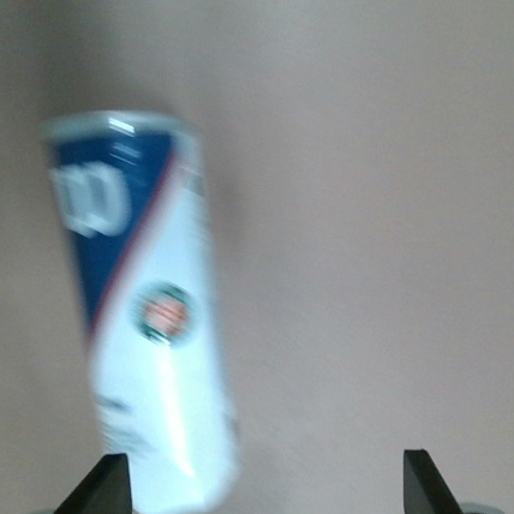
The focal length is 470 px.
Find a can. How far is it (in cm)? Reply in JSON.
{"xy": [125, 174], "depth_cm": 22.3}
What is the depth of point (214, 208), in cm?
30.3
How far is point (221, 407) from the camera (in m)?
0.28
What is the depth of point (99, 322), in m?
0.24
